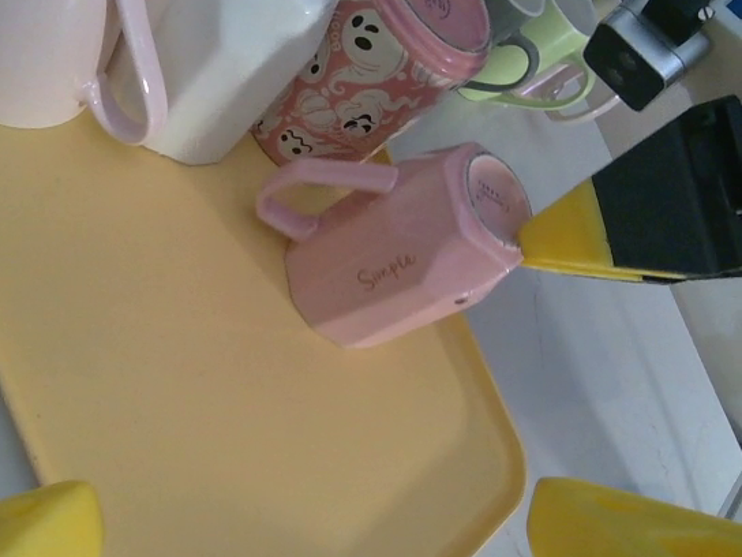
Suppose the frame were flipped horizontally; would the white mug located at <7, 48> then be rightward of the pink ghost-patterned mug located at <404, 41>? Answer in JSON. -> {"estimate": "yes"}
In image terms, which way, right or left, should the gripper shift to go from the white mug located at <7, 48> over to the pink ghost-patterned mug located at <404, 41>? Answer in JSON. -> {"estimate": "right"}
